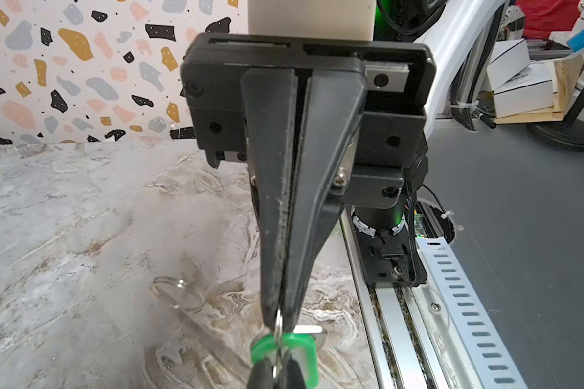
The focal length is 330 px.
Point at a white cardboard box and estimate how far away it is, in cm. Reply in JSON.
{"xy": [523, 95], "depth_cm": 64.1}
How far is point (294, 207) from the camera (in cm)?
10.3
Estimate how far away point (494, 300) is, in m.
0.366
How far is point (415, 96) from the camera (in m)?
0.139
